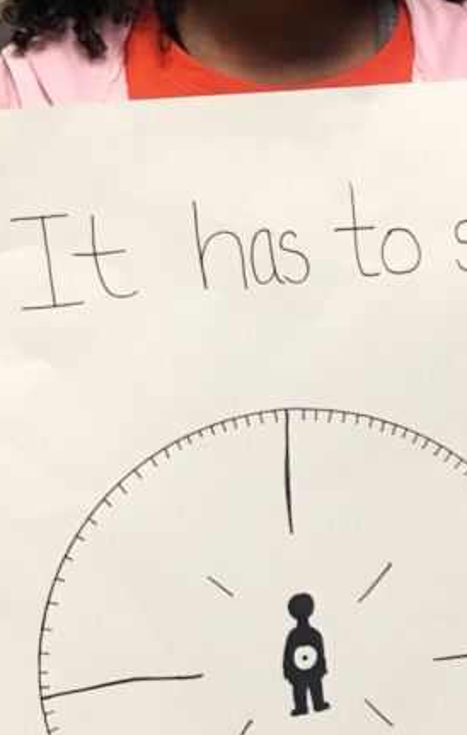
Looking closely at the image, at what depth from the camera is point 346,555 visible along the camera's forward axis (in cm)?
121

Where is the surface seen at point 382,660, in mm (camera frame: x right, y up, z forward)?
(99, -194, 1220)

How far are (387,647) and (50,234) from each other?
350 mm

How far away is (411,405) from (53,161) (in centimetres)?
28

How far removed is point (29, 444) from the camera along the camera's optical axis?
47.2 inches

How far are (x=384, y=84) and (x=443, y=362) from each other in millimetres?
198

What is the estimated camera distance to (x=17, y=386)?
1192 mm

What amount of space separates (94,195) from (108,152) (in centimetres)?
3

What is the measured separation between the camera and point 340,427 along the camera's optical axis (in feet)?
3.95

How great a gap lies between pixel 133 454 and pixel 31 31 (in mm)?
391

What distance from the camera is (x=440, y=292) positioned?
3.90 ft

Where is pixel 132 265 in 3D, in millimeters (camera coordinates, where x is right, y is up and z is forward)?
(-65, 66, 1186)

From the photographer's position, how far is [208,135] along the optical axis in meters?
1.18

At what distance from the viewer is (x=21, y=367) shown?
119cm

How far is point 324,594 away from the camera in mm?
1215

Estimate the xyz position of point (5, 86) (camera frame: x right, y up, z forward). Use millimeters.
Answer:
(-170, 211, 1381)

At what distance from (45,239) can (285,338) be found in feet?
0.55

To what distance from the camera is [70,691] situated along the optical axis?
1213 mm
